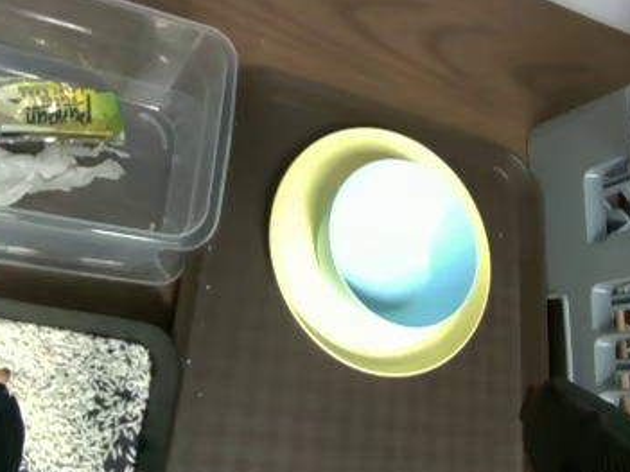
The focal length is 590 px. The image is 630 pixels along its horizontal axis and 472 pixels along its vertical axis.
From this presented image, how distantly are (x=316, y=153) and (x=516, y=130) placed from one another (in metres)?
0.227

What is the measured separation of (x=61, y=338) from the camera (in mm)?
344

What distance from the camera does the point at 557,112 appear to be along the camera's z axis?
1.922 feet

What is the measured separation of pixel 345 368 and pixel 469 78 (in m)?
0.298

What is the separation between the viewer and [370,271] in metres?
0.446

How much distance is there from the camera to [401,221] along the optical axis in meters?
0.462

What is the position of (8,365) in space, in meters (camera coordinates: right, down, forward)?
(-0.179, 0.075, 0.329)

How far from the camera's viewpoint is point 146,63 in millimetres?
371

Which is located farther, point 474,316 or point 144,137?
point 474,316

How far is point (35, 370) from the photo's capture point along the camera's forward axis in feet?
1.097

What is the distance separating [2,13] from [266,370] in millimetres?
283

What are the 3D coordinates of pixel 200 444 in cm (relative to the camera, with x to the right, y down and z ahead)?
(-7.3, 13.0, 36.7)

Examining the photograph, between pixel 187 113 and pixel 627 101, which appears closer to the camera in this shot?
pixel 187 113

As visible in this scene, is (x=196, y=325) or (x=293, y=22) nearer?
(x=196, y=325)

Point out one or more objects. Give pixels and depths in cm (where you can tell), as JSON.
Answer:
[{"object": "yellow-green wrapper", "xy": [4, 108], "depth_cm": 34.1}, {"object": "clear tub", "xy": [191, 96]}]

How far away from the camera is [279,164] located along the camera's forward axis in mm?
438

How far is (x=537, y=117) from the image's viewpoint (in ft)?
1.880

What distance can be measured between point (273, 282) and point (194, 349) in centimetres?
7.2
